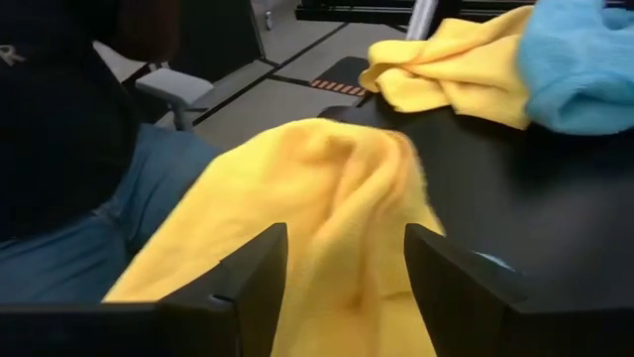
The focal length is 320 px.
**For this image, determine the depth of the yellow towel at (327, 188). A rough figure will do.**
~0.14 m

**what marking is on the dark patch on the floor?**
a row of reddish-orange slanted stripes

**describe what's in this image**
A gripper's two black fingers are at a yellow cloth by a black table with another yellow cloth and a blue one on it, while a person in jeans sits to the left.

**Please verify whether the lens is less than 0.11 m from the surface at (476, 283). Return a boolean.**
True

